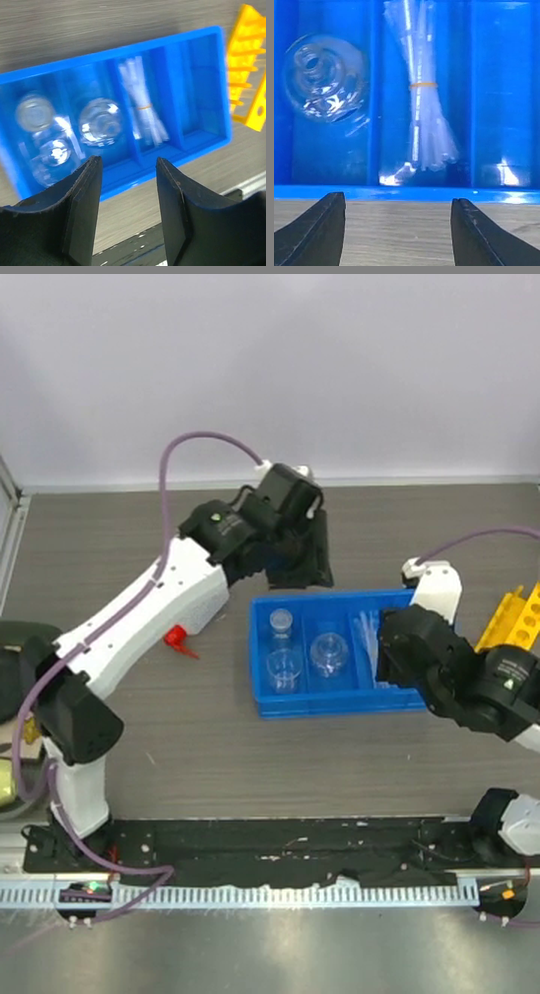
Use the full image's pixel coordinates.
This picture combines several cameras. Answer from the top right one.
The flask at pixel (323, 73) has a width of 68 millimetres.
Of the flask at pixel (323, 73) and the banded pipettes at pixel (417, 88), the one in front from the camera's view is the flask.
